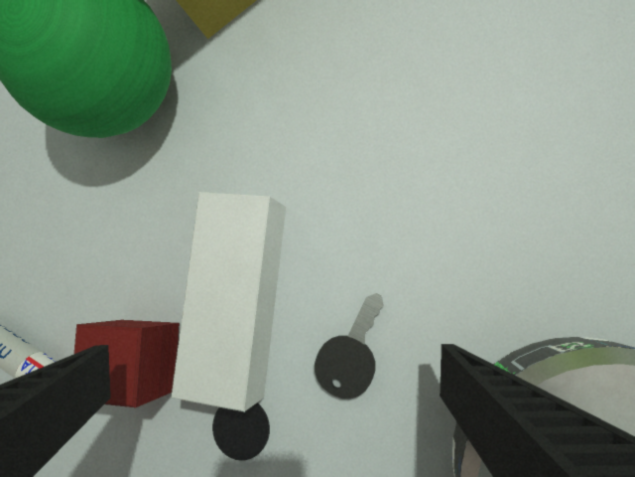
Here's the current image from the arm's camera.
(1) Compute the distance along the gripper's forward axis from the finger tips to the coin. Answer in centimeters. Answer in JSON.
Solution: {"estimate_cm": 3.2}
(2) Compute the distance along the gripper's forward axis from the finger tips to the battery. Answer in centimeters. Answer in JSON.
Solution: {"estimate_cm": 5.1}
(3) Compute the distance along the gripper's forward axis from the finger tips to the block near <229, 300>. Answer in centimeters. Answer in JSON.
Solution: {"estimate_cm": 2.3}
(4) Compute the distance along the gripper's forward axis from the finger tips to the key. Answer in centimeters. Answer in JSON.
Solution: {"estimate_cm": 2.6}
(5) Compute the distance along the gripper's forward axis from the finger tips to the cube near <134, 357>. Answer in centimeters. Answer in JSON.
Solution: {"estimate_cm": 2.0}
(6) Compute the distance along the gripper's forward axis from the finger tips to the ball. Answer in centimeters. Answer in JSON.
Solution: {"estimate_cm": 2.0}
